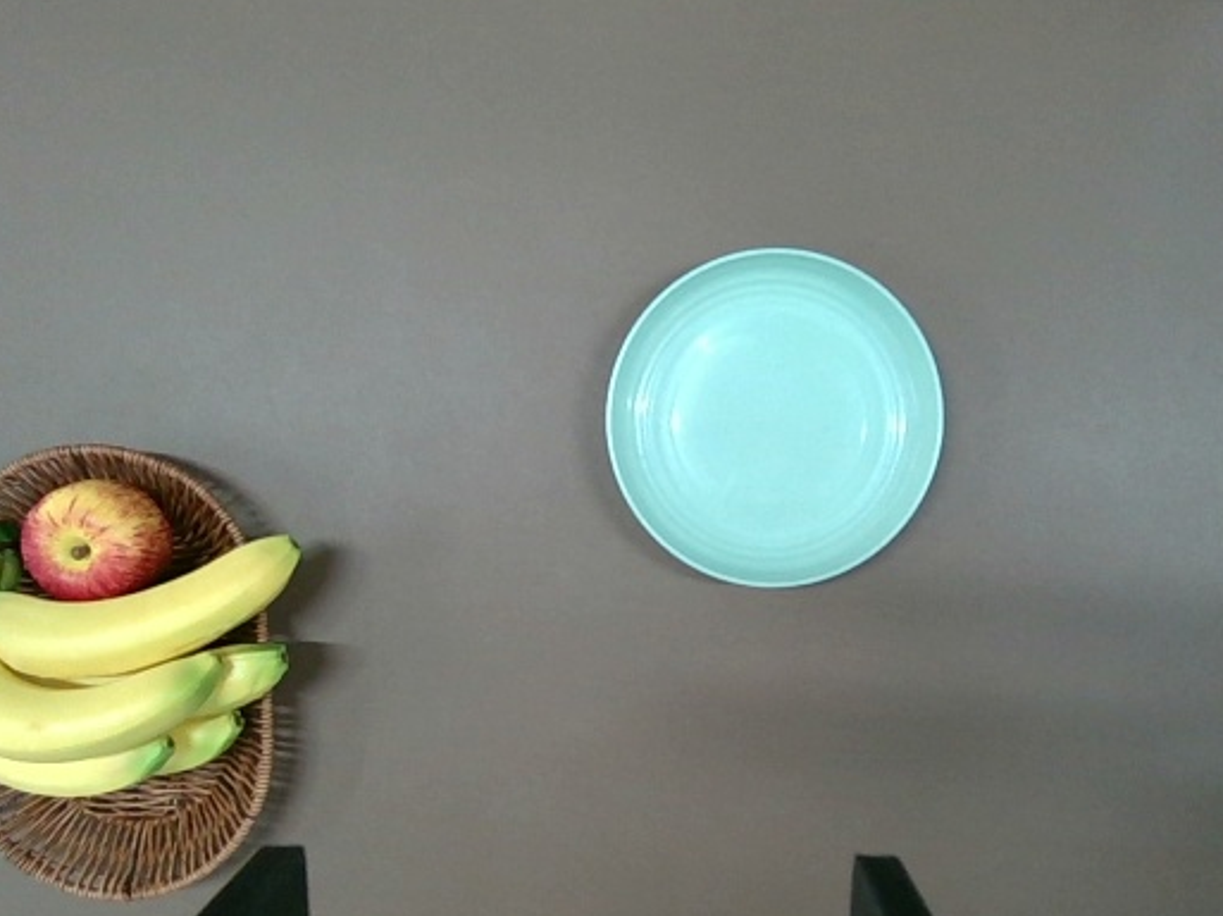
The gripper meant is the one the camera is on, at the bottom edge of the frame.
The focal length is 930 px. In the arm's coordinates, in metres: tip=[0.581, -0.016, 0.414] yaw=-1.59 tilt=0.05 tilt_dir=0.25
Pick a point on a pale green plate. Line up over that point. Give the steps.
Pale green plate: at (773, 416)
Going straight down, the gripper lands at: (633, 629)
Gap right in the picture ~ 0.088 m
Gap up in the picture ~ 0.130 m
Picture right, in the arm's axes = (cos(yaw), sin(yaw)) = (cos(-1.59), sin(-1.59)) = (-0.019, -1.000)
Picture up, in the arm's axes = (-sin(yaw), cos(yaw)) = (1.000, -0.019)
Move = gap right * picture right + gap up * picture up = 0.088 * (-0.019, -1.000) + 0.130 * (1.000, -0.019) = (0.128, -0.090) m
Goal = tip + move = (0.581, -0.016) + (0.128, -0.090) = (0.709, -0.106) m
Length of the move = sqrt(0.128**2 + (-0.090)**2) = 0.156 m
Lined up already (within 0.02 m)? 0.156 >= 0.02, so no
